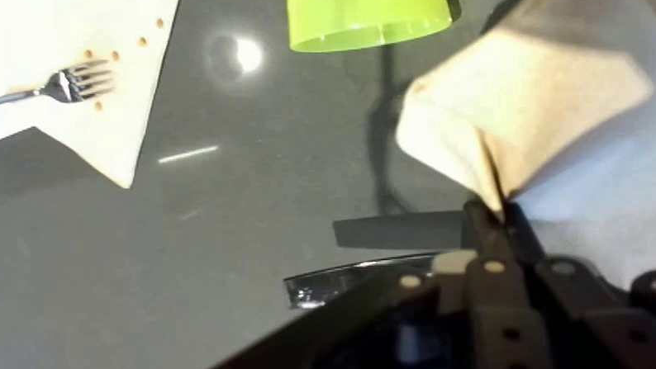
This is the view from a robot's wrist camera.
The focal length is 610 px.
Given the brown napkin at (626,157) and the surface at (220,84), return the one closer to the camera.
the brown napkin at (626,157)
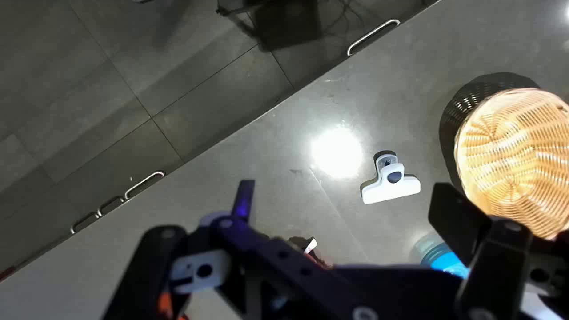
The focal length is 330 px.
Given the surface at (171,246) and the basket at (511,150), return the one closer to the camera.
the surface at (171,246)
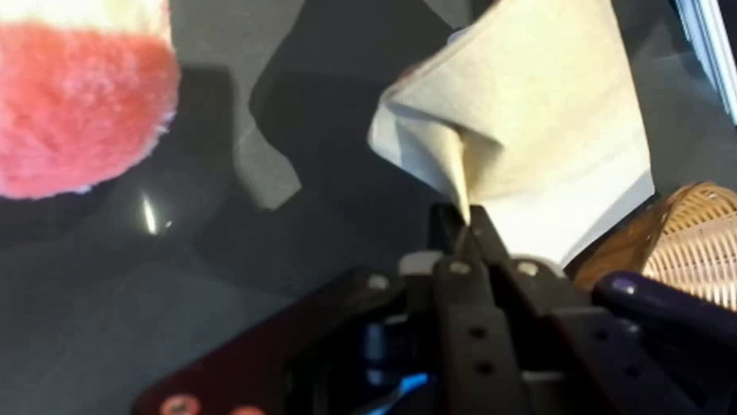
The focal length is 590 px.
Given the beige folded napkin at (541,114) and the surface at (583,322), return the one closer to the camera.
the surface at (583,322)
